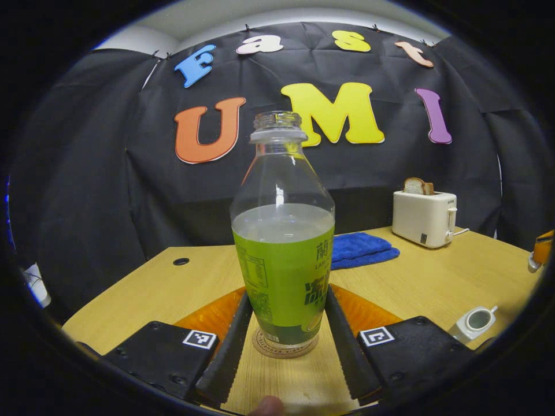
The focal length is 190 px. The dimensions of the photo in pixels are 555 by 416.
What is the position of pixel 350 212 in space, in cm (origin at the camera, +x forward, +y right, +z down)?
(53.1, 22.2, 1.4)

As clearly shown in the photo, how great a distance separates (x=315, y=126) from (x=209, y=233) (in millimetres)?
510

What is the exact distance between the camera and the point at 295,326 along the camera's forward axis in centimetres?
10.2

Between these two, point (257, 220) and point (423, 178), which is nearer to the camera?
point (257, 220)

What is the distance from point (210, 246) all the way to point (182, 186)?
0.242m

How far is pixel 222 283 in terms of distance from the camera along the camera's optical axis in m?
0.325

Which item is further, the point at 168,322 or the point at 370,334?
the point at 168,322

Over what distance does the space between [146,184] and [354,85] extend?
86.5 centimetres

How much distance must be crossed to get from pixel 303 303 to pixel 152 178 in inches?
27.34

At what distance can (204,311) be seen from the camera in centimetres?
9.5

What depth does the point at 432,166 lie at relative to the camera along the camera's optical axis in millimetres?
494

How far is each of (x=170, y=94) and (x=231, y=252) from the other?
2.552 ft

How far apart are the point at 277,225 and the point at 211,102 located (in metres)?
0.687

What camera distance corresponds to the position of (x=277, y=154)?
0.094m

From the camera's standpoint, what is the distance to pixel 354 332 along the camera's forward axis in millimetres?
69

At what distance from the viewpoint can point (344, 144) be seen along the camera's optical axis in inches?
19.96

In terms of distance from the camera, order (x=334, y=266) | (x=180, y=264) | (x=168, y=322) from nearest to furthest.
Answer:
(x=168, y=322)
(x=334, y=266)
(x=180, y=264)

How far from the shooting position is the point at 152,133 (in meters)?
0.554

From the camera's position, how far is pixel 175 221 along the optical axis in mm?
578

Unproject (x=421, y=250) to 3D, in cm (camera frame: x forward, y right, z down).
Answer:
(33.5, 34.7, 11.5)

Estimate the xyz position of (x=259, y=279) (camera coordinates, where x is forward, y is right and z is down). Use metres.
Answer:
(0.093, -0.010, 0.044)

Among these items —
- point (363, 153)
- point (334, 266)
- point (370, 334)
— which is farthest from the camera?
point (363, 153)

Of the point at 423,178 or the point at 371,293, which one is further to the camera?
the point at 423,178
